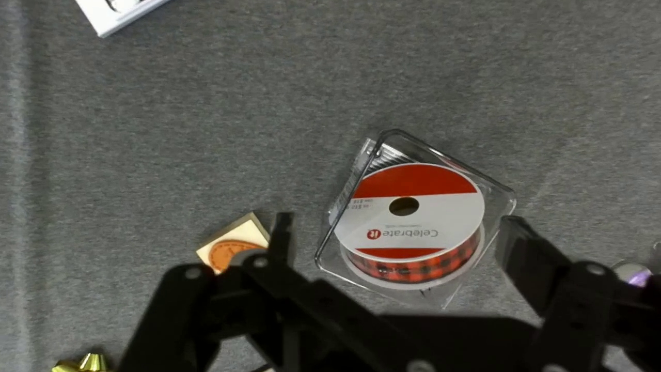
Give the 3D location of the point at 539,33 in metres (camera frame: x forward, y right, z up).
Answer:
(0.285, 0.157, 0.116)

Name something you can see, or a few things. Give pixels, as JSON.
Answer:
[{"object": "small clear plastic tray", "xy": [501, 198]}]

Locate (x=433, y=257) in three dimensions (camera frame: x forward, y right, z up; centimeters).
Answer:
(21.7, 5.9, -4.0)

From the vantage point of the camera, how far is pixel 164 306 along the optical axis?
9.5 cm

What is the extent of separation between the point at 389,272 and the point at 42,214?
264 millimetres

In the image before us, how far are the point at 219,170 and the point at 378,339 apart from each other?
0.788 feet

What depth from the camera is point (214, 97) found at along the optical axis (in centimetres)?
27.5

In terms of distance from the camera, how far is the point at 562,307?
0.299 feet

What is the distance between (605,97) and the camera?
306 millimetres

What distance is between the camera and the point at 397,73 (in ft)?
0.93

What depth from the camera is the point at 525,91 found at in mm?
298

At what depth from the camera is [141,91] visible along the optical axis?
0.27m

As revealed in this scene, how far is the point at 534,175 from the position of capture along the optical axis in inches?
12.66

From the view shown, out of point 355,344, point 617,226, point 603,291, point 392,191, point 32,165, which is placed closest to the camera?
point 355,344

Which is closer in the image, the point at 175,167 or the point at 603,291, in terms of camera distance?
the point at 603,291

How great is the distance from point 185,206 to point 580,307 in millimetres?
272

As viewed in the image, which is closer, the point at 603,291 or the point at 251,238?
the point at 603,291

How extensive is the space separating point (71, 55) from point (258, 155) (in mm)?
141
